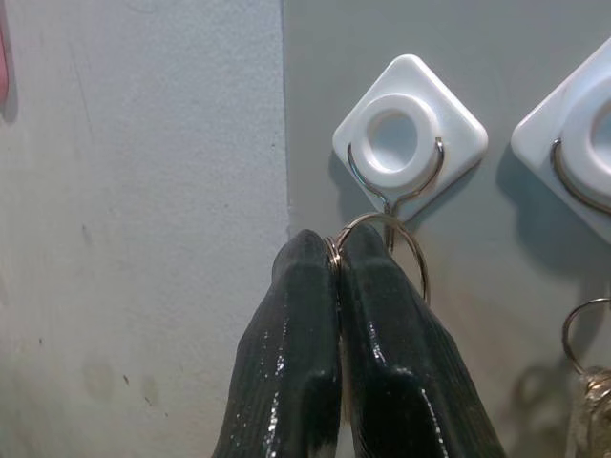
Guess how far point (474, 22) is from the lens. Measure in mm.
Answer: 102 mm
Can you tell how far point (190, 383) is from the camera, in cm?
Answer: 25.0 cm
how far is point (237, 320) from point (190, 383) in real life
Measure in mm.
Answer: 78 mm
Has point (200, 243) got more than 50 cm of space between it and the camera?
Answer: Nope
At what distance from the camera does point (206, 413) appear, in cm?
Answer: 24.2 cm
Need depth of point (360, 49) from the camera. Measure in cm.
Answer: 12.8 cm
